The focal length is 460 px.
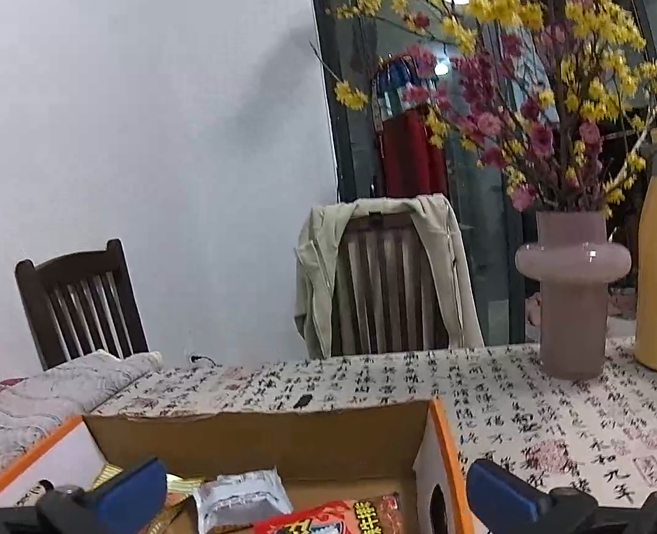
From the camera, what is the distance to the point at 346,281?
1.424 meters

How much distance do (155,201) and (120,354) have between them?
60.0cm

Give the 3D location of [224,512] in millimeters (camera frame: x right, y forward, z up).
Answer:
(-75, 290, -173)

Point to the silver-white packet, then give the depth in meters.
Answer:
[242, 497], 0.299 meters

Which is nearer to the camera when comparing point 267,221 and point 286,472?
point 286,472

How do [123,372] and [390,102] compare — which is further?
[390,102]

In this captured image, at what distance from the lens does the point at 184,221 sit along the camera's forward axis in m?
1.755

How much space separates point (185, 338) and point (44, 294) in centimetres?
76.7

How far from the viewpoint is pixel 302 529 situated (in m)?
0.251

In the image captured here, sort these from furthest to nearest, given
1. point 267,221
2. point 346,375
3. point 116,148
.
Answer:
point 267,221
point 116,148
point 346,375

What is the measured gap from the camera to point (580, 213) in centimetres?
48.2

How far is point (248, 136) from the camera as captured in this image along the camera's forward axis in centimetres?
190.7

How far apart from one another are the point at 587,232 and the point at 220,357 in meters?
1.694

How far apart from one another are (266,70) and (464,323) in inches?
53.54

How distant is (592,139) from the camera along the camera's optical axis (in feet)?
1.543

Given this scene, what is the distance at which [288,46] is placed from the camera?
1916mm

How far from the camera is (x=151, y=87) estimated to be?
155.0 cm

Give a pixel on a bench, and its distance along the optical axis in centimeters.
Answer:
(627, 452), 32.3 centimeters

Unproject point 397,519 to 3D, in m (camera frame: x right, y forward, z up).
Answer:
(0.044, 0.249, -0.152)
